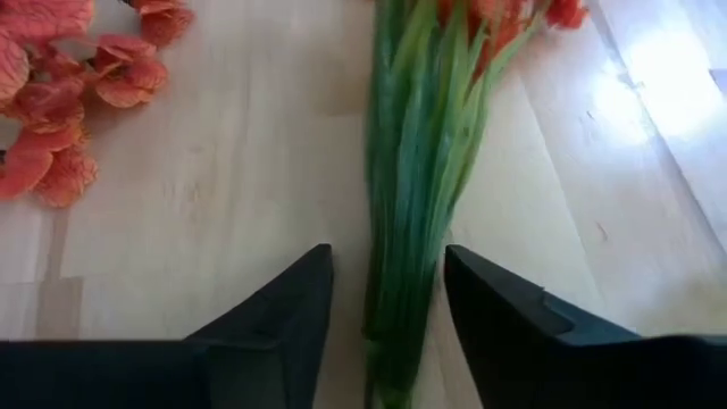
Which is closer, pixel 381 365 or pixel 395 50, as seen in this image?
pixel 381 365

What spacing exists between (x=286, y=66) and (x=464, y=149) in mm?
68

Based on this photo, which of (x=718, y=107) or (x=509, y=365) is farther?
(x=718, y=107)

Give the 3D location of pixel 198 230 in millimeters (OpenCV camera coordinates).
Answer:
(-47, 8, 106)

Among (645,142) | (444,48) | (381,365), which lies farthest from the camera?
(645,142)

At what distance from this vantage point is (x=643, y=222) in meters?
0.123

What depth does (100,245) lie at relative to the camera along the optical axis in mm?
101

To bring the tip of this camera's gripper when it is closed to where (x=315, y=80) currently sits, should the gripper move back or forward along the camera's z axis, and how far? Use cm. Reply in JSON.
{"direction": "forward", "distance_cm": 2.0}

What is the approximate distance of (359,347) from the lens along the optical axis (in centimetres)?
9.9

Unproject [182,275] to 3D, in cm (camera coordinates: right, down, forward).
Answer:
(-4.9, 2.1, 10.1)

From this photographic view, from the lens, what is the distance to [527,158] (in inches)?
4.87

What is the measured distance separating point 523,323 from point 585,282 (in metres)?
0.059

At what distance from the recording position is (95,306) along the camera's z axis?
96mm

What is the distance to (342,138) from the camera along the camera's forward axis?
0.400 feet

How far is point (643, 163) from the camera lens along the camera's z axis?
5.18 inches

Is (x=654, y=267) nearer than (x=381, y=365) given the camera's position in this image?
No

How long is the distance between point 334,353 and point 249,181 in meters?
0.056

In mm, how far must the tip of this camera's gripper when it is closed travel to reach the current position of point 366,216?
17

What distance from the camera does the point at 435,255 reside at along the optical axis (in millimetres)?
101

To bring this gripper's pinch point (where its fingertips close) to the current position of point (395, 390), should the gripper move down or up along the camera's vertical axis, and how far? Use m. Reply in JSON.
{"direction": "down", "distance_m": 0.030}

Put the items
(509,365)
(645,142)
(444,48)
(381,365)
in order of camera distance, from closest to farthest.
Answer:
(509,365)
(381,365)
(444,48)
(645,142)

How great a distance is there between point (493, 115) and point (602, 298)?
6.7 centimetres

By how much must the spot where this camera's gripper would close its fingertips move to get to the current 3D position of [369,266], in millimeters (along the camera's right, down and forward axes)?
(-8, 0, -3)

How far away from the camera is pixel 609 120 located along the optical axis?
0.137 m

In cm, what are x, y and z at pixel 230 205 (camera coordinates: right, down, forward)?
(-3.9, 0.1, 10.9)

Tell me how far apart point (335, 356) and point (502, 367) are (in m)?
0.043

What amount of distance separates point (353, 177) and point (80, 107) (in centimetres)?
8.3
